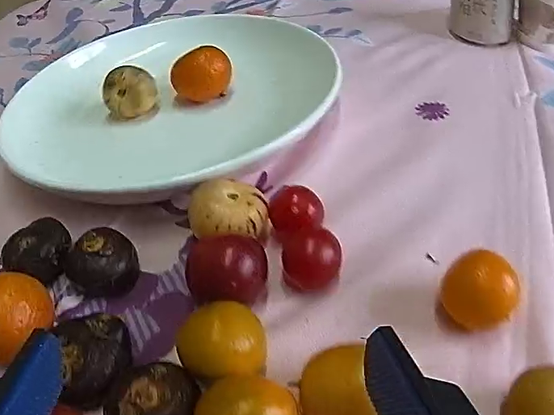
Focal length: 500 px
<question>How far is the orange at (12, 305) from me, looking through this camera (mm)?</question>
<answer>Roughly 210 mm from the viewpoint.</answer>
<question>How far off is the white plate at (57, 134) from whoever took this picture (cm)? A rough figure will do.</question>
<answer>Roughly 37 cm from the viewpoint.</answer>
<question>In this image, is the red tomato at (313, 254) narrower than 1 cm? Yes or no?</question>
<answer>No.</answer>
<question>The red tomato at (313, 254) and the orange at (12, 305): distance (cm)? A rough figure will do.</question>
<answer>About 14 cm apart.</answer>
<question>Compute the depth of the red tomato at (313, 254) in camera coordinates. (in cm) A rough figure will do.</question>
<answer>Its depth is about 23 cm.</answer>
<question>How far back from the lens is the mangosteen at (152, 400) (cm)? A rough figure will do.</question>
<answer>19 cm from the camera.</answer>
